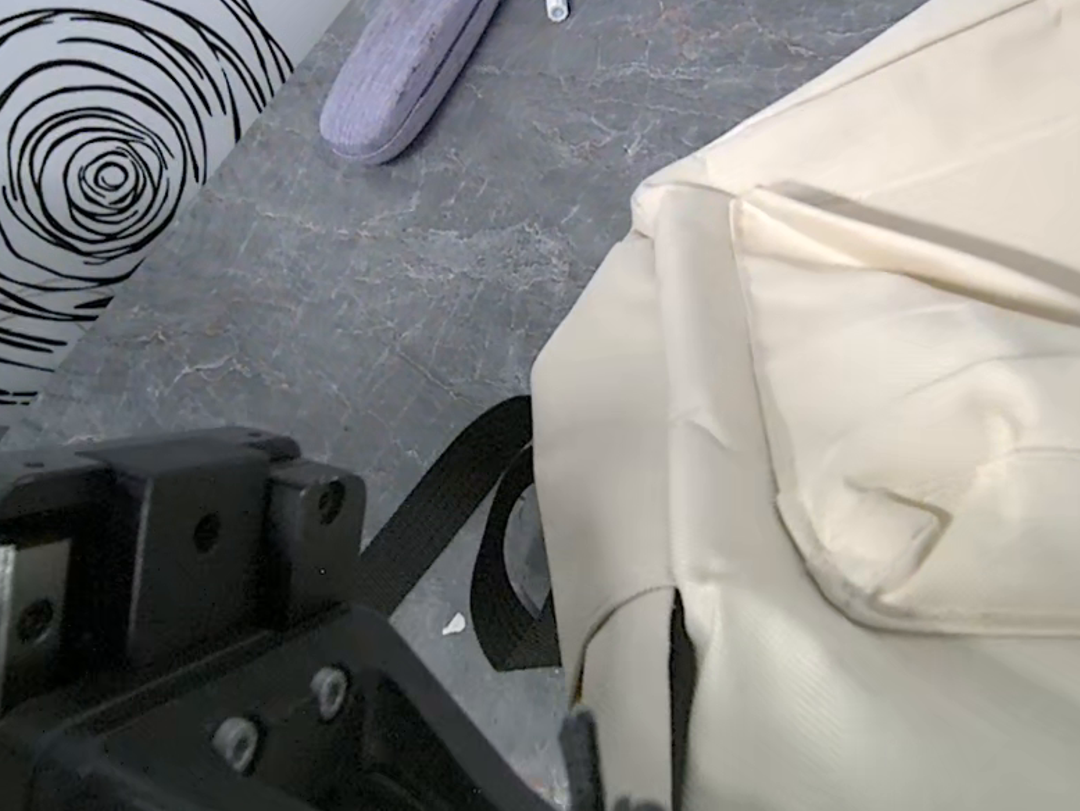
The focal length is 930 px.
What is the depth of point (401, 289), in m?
0.478
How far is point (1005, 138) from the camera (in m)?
0.301
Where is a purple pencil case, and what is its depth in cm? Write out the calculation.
Pixel: (431, 18)
Edges: (375, 12), (463, 65)
Span in pixels = sqrt((463 - 375)^2 + (65 - 12)^2) = 103 px
True span ≈ 5.9 cm
Distance = focal length * true span / span in pixels = 930 * 5.9 / 103 = 53.3 cm
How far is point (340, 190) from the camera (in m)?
0.540
